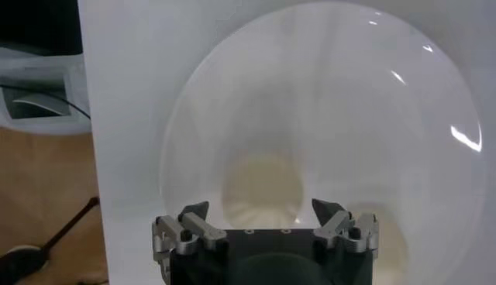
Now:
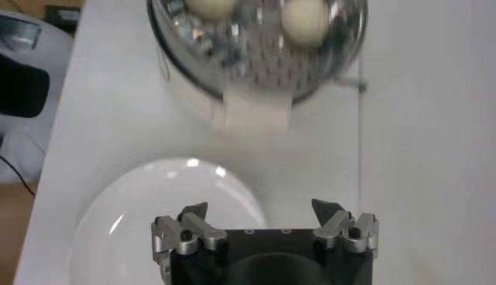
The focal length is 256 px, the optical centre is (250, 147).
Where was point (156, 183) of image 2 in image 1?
[266, 63]
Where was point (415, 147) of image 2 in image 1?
out of view
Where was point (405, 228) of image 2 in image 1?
out of view
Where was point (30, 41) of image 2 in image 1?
out of view
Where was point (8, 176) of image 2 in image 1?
[84, 124]
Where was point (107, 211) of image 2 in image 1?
[200, 122]
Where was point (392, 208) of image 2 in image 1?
out of view
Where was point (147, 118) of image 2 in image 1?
out of view
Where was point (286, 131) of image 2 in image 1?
out of view
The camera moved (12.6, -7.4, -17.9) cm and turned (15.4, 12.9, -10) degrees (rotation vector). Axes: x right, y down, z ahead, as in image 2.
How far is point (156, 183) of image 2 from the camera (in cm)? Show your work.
Same point in image 1: (266, 63)
Lens distortion: small
Without the rotation = (266, 63) rotated by (-15.4, -12.9, 10) degrees = (217, 133)
Disparity in x = 217 - 156 = 61 px
Pixels from centre = 217 - 250 = -33 px
Depth = (focal length * move right - pixels from centre * move ahead) / disparity = (256 * 12.6 - (-33) * (-17.9)) / 61 = (3225.6 - 590.7) / 61 = 2634.9 / 61 = 43.2 cm
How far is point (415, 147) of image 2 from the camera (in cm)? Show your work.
Same point in image 1: out of view, so can't triangulate
Depth ~ 45.9 cm
